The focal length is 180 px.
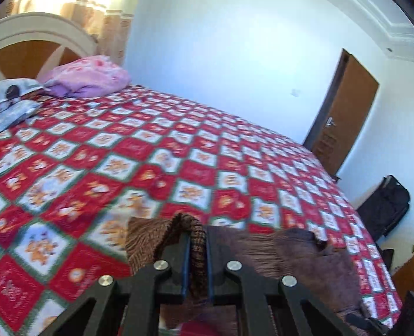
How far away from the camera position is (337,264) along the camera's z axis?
0.997 feet

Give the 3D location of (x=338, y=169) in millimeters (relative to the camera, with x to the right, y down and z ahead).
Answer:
(2021, -32, 2209)

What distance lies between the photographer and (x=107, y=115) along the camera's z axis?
0.585m

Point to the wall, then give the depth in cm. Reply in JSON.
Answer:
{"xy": [232, 59], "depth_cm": 183.7}

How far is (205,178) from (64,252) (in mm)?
345

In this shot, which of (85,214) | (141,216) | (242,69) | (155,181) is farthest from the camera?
(242,69)

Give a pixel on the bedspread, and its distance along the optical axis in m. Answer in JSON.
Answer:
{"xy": [144, 167], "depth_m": 0.390}

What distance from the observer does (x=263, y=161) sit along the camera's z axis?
672 millimetres

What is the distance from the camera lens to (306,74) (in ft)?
5.912

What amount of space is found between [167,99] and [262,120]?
1417mm

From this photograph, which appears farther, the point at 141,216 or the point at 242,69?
the point at 242,69

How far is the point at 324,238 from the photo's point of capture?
398 mm

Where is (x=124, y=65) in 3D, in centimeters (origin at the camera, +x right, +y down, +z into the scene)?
(-101.8, -134.5, 184.3)

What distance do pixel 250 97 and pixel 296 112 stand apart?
65.1 centimetres

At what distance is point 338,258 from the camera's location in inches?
12.52

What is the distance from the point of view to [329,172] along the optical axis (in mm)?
2219

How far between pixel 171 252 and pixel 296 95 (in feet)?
7.907

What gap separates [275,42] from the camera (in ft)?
5.498

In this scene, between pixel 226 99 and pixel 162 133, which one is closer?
pixel 162 133
